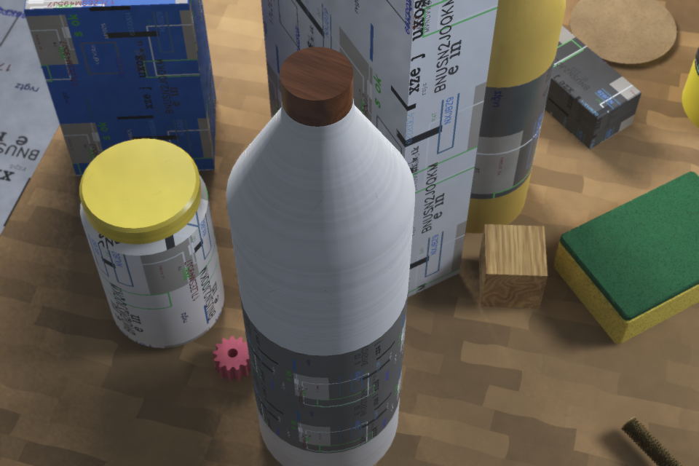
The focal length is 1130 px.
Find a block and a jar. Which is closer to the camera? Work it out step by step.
Block: pixel (512, 266), depth: about 73.1 cm
Jar: pixel (153, 242), depth: about 64.4 cm
Depths: 64.4 < 73.1
Closer: jar
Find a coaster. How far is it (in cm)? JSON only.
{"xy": [624, 30], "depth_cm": 90.6}
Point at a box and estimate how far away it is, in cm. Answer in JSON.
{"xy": [127, 73], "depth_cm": 74.0}
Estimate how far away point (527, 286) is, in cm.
73.7
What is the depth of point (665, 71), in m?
0.885
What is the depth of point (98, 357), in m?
0.737
